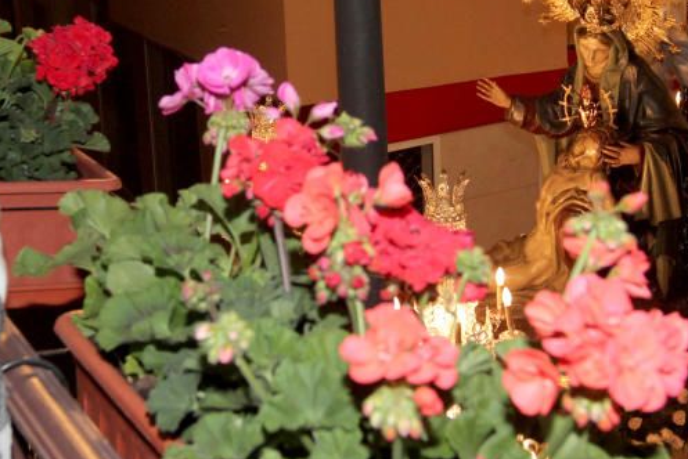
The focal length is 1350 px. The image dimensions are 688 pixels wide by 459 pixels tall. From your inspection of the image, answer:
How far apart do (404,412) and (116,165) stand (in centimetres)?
1116

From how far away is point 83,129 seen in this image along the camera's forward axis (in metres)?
3.33

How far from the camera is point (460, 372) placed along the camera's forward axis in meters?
1.41

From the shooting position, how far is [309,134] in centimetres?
159

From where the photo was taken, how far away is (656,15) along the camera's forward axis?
5.90 m

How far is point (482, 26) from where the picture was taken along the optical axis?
27.1 feet

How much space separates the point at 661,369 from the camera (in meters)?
1.15

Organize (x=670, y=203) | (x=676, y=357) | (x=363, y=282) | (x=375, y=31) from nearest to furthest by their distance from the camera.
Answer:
(x=676, y=357) < (x=363, y=282) < (x=375, y=31) < (x=670, y=203)

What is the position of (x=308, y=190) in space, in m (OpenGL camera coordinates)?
(-0.04, 0.04, -1.39)

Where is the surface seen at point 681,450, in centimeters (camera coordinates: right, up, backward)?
(128, -84, -528)

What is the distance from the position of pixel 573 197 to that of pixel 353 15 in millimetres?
4146

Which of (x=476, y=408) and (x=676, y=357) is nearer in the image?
(x=676, y=357)

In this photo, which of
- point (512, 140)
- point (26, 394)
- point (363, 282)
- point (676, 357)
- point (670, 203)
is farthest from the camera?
point (512, 140)

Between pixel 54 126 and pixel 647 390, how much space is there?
2412mm

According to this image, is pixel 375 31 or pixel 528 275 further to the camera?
pixel 528 275

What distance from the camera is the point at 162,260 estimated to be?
1.71m

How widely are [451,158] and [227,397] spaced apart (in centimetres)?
719

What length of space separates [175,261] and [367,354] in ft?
1.91

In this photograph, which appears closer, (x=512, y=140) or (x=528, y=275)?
(x=528, y=275)

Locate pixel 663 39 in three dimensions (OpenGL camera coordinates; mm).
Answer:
(1477, 881, -6295)

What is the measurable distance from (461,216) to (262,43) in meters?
1.82

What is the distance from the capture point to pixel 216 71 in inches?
71.1

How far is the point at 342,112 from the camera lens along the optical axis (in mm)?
1800
